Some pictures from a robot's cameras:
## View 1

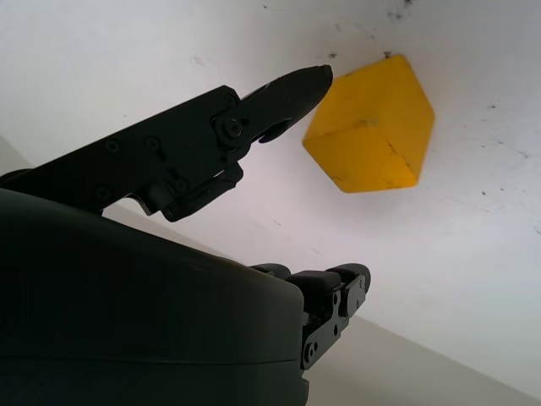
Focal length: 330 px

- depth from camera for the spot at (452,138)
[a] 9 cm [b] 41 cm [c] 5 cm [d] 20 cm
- d
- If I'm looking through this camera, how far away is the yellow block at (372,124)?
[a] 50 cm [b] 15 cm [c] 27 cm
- b
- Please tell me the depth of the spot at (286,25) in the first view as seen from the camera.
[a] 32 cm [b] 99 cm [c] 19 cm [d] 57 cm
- c
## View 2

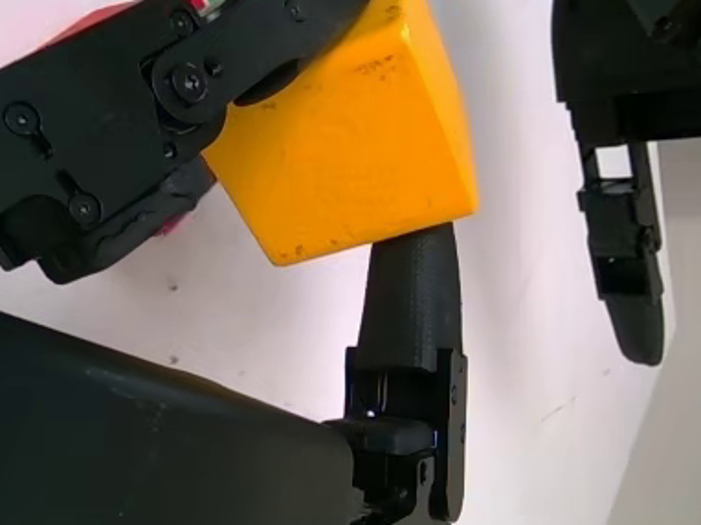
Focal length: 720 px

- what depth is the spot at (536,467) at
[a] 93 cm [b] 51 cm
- b
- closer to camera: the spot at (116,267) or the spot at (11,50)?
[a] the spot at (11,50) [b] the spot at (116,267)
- a
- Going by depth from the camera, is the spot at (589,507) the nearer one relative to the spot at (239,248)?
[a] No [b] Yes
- a
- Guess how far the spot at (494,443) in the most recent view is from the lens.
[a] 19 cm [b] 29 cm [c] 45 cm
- c
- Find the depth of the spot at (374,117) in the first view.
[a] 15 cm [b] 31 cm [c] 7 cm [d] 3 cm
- a
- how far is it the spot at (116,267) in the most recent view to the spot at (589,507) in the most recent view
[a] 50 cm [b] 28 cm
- a
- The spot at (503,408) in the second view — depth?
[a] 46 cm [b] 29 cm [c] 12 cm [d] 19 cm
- a
